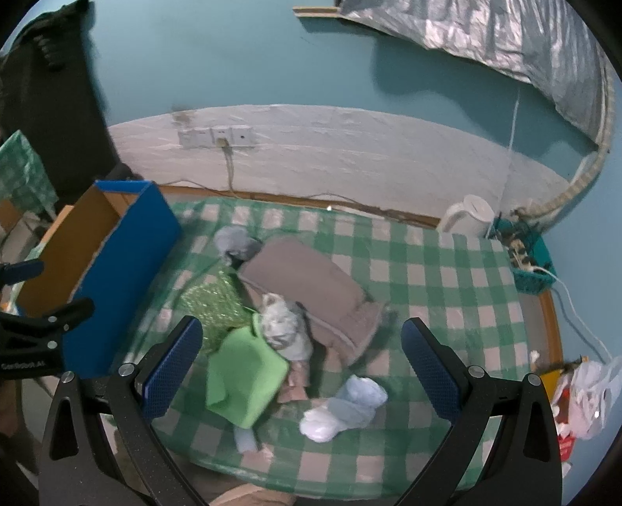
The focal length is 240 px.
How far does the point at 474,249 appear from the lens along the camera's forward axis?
1.170ft

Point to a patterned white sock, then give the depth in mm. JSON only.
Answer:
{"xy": [282, 331], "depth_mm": 235}

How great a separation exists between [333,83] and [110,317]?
2.466 feet

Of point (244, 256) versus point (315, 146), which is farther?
point (315, 146)

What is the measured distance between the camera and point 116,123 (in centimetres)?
74.9

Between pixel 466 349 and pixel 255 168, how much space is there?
881mm

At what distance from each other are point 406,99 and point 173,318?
764 millimetres

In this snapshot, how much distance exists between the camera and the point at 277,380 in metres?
0.216

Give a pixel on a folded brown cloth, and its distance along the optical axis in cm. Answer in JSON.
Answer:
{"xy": [308, 280], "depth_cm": 29.1}

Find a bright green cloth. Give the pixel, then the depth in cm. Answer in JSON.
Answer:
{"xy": [245, 374], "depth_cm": 21.7}

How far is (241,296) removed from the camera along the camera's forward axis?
323mm

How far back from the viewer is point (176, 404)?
0.703 ft

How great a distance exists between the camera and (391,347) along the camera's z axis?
0.286 metres

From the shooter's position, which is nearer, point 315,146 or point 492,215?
point 492,215

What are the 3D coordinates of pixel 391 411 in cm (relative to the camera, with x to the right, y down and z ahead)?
(9.7, 18.7, 23.1)

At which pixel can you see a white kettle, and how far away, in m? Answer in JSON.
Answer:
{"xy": [469, 217], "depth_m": 0.614}

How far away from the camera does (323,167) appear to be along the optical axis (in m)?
0.822

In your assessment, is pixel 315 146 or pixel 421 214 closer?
pixel 315 146

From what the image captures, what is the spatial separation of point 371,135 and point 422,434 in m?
0.761

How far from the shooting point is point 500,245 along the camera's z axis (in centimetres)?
35.3

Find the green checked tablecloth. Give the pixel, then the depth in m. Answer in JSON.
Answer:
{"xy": [430, 272], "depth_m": 0.349}

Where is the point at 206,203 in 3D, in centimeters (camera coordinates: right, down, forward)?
(-19.0, -9.1, 40.6)
